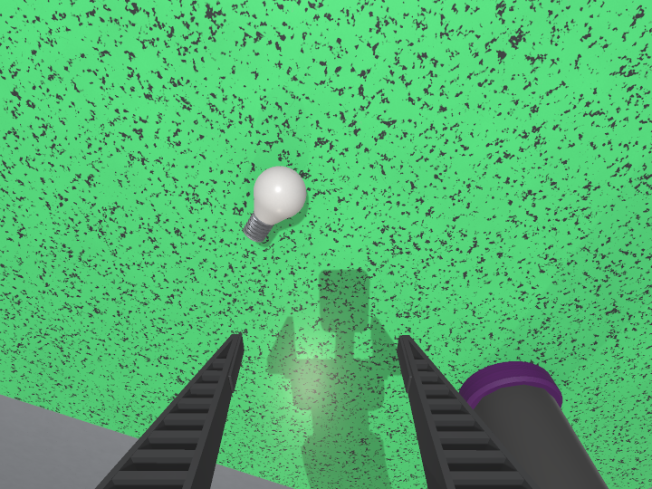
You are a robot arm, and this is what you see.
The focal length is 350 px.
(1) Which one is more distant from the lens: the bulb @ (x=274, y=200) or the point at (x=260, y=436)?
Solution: The point at (x=260, y=436).
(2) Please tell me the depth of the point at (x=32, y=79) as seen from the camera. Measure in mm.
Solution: Around 217 mm.
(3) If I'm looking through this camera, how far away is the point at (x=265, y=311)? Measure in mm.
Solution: Around 306 mm.
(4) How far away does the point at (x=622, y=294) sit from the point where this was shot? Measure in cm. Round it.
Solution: Around 29 cm.
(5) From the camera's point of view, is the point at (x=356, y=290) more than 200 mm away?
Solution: Yes.
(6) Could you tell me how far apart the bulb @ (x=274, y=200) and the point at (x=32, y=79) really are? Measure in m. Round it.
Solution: Around 0.17 m.
